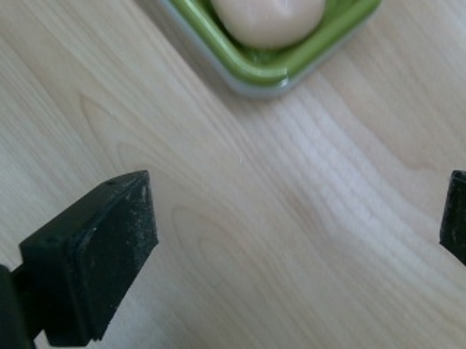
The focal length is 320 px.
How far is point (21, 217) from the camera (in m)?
0.162
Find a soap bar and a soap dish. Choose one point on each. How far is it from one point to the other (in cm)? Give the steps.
Soap bar: pixel (267, 23), depth ~ 14.5 cm
Soap dish: pixel (261, 73), depth ~ 14.1 cm
Offset in the image plane ~ 2.4 cm
Depth offset = 14.5 - 14.1 = 0.4 cm
Distance = sqrt(offset in the image plane**2 + depth offset**2) = sqrt(2.4**2 + 0.4**2) = 2.4 cm
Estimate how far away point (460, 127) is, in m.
0.189
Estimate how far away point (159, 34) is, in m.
0.171
